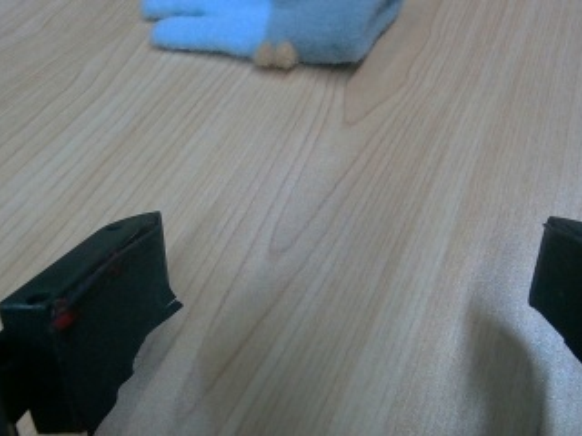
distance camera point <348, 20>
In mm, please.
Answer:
~152 millimetres.
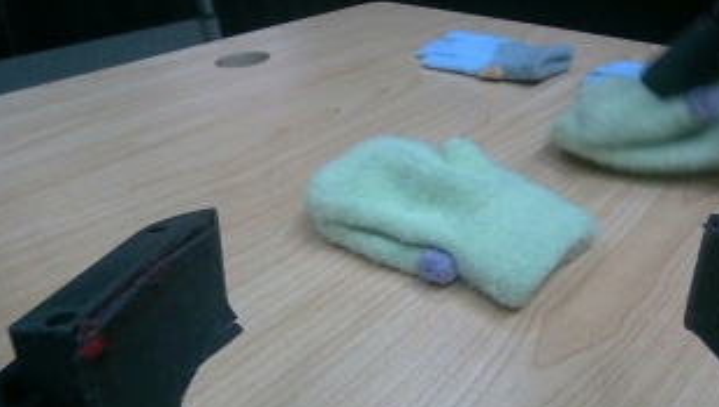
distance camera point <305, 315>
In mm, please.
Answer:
~187 millimetres.
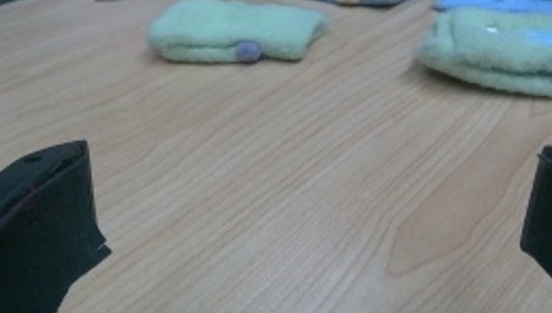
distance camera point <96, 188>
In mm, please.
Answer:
~209 millimetres.
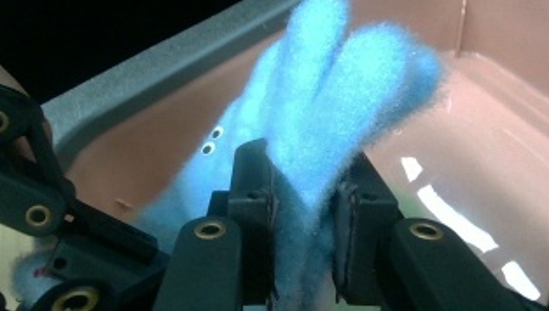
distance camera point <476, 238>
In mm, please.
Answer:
~193 millimetres.
